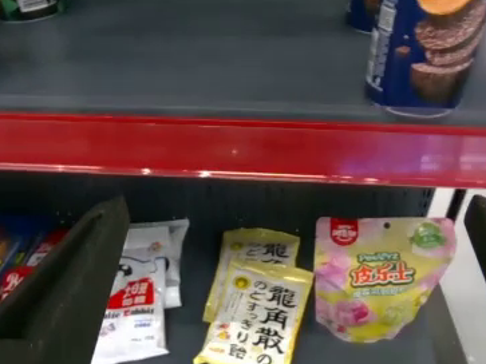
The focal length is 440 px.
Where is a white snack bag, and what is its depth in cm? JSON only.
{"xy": [130, 341], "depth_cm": 63.4}
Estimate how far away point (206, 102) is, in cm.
30.2
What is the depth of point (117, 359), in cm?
62.4
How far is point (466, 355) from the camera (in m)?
1.202
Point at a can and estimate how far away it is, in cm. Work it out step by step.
Pixel: (433, 16)
Opposite edges: (373, 28), (474, 56)
Size in the image = sqrt((474 - 373)**2 + (56 - 28)**2) = 105 px
Actual size ~ 6.2 cm
Distance = focal length * actual size / size in the image = 440 * 6.2 / 105 = 26.0 cm
